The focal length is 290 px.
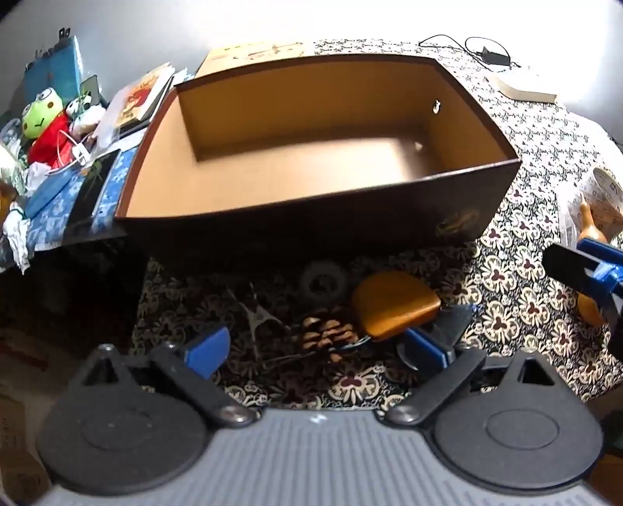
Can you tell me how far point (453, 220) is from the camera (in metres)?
0.219

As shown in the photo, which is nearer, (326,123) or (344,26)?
(326,123)

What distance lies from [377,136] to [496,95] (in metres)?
0.310

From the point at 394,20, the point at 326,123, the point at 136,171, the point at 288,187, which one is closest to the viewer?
the point at 136,171

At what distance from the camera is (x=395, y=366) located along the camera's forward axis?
0.726 feet

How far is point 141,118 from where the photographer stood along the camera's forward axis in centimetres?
43.5

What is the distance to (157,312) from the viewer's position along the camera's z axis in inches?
9.89

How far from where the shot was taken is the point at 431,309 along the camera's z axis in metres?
0.209

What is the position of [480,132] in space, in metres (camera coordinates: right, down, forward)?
(0.147, -0.116, 0.220)

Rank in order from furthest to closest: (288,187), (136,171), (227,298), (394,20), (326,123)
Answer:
(394,20)
(326,123)
(288,187)
(227,298)
(136,171)

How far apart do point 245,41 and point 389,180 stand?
0.554 m

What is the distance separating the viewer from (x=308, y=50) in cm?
48.7

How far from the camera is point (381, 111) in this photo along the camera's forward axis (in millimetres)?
333

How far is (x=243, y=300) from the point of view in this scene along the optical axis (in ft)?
0.836

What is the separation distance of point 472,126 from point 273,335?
0.877ft

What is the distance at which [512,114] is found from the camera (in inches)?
15.01

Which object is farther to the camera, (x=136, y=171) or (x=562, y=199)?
(x=562, y=199)

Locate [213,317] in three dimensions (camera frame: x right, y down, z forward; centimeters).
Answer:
(-9.7, 5.4, 24.8)

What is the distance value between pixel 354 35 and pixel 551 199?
56.4 cm

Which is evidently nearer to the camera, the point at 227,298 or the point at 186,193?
the point at 227,298

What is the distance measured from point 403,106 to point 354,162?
0.105m

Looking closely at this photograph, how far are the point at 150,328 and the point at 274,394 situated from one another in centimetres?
13.9

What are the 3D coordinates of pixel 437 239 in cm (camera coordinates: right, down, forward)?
(10.6, -1.7, 25.0)
